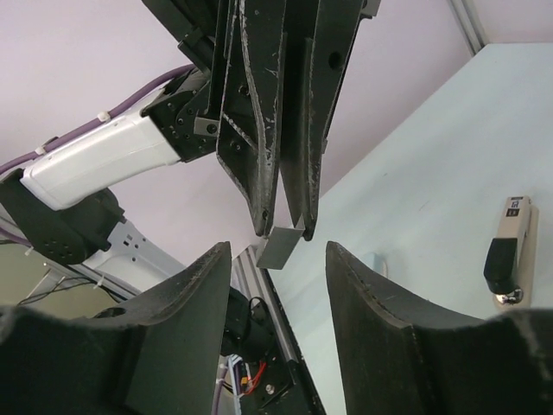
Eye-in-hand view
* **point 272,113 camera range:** 14 cm
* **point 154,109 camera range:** 28 cm
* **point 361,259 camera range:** 56 cm
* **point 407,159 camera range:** 68 cm
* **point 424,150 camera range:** 66 cm
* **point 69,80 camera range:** 63 cm
